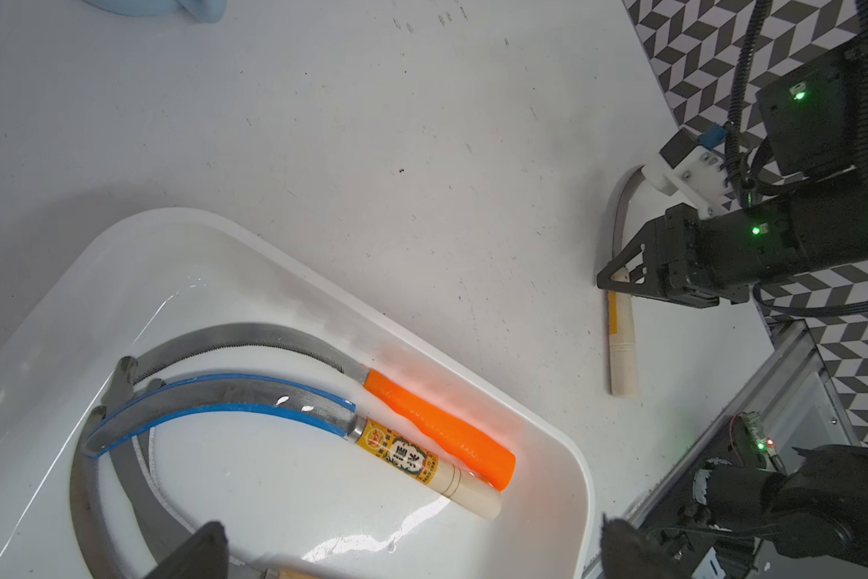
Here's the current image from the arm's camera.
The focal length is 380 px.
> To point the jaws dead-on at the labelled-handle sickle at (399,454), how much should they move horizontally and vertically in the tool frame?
Right 0.004 meters and down 0.124 meters
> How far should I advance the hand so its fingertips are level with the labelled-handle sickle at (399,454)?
0.144 meters
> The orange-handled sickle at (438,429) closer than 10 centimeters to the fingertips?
No
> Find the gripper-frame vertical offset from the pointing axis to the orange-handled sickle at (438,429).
Down 0.123 meters
